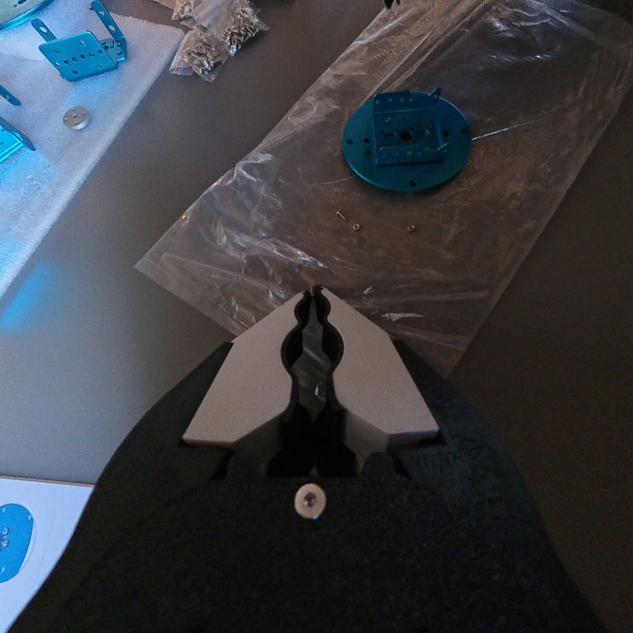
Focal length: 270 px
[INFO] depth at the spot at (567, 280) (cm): 14.1
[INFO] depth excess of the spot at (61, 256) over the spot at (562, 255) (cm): 4.0
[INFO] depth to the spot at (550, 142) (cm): 16.1
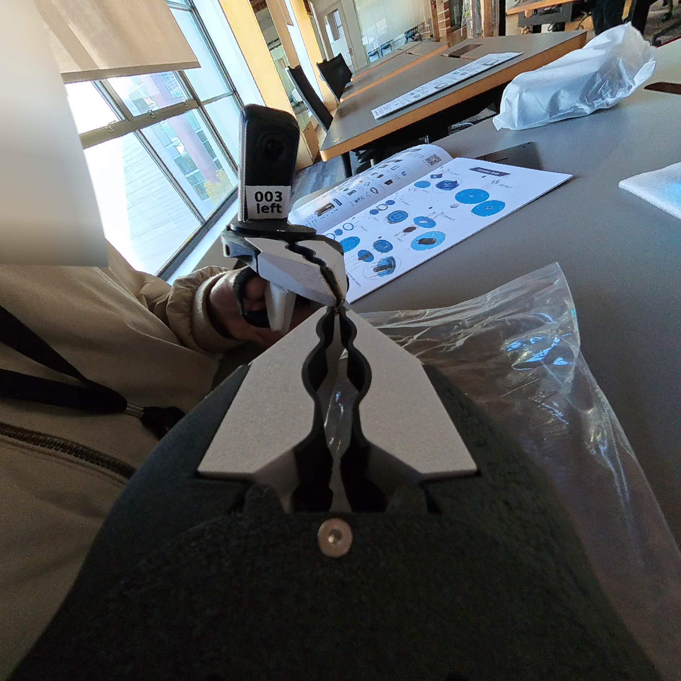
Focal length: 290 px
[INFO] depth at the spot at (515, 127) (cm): 45.5
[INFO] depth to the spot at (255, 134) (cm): 21.3
